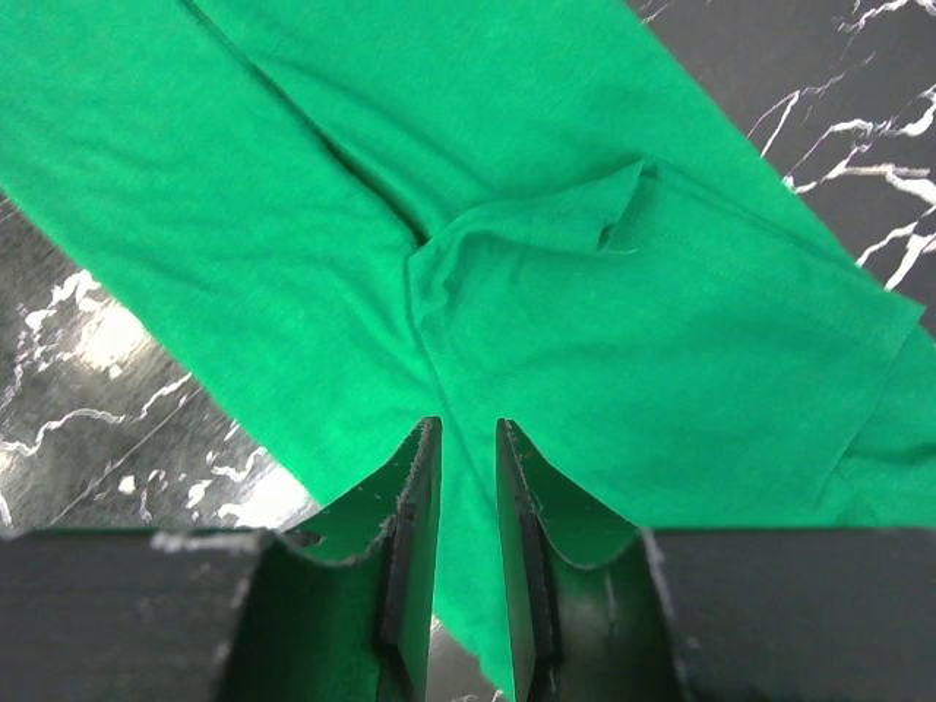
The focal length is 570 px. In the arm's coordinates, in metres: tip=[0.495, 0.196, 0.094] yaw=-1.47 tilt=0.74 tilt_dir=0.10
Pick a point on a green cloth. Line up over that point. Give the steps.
Green cloth: at (385, 215)
Where the gripper would land: (469, 381)
Gap right in the image ~ -0.032 m
Gap up in the image ~ 0.064 m
Image right, in the arm's axes = (cos(yaw), sin(yaw)) = (cos(-1.47), sin(-1.47)) = (0.101, -0.995)
Image up, in the arm's axes = (-sin(yaw), cos(yaw)) = (0.995, 0.101)
Move = gap right * image right + gap up * image up = -0.032 * (0.101, -0.995) + 0.064 * (0.995, 0.101) = (0.060, 0.038) m
Target = tip + move = (0.495, 0.196) + (0.060, 0.038) = (0.555, 0.234) m
Length of the move = sqrt(0.060**2 + 0.038**2) = 0.071 m
Lined up already (within 0.02 m)? 0.071 >= 0.02, so no
